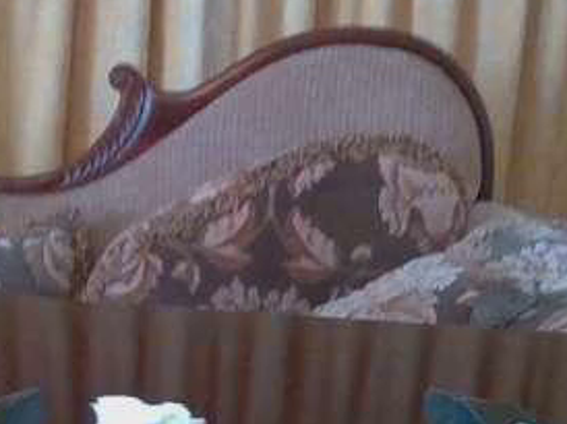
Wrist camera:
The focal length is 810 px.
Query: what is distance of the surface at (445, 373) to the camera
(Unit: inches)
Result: About 21.2 in from the camera.
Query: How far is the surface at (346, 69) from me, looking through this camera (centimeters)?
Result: 175.0 cm.
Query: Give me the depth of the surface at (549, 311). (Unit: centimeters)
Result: Roughly 114.4 cm from the viewpoint.
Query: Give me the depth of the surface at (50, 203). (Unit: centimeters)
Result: It's roughly 171.1 cm from the lens.
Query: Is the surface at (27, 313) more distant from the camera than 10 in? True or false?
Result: true
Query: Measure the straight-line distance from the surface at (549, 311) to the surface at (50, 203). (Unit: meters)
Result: Around 1.043 m.
